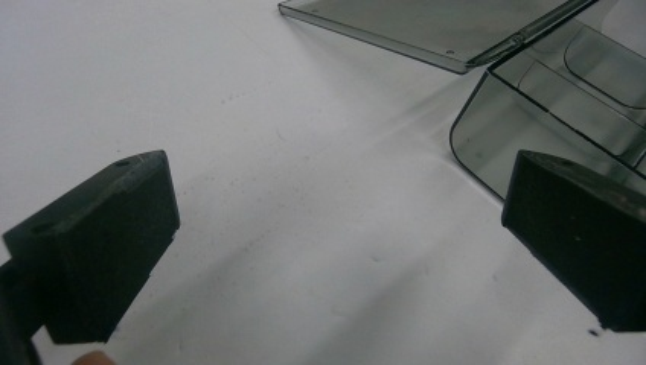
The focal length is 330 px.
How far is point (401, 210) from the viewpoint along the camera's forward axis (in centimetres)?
13.3

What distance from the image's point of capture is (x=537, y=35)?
136mm

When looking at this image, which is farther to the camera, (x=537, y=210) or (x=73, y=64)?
(x=73, y=64)

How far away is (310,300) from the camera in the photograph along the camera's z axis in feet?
0.359

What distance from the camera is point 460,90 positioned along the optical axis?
0.179m

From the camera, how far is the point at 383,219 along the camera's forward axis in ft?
0.425

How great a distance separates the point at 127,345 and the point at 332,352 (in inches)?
2.38

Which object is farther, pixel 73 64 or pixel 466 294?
pixel 73 64

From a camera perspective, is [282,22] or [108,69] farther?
[282,22]

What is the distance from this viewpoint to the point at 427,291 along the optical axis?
117 millimetres

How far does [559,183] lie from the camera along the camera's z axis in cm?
6.1

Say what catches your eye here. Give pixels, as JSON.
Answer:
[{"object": "box", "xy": [489, 128]}]

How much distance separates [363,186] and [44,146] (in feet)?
0.409

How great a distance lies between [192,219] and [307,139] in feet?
0.190

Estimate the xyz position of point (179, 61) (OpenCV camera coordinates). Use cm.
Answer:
(-7.1, -5.9, 16.1)

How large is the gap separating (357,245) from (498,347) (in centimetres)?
5.7

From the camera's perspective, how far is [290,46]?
0.179 meters

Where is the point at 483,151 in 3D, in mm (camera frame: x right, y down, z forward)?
(75, -15, 153)
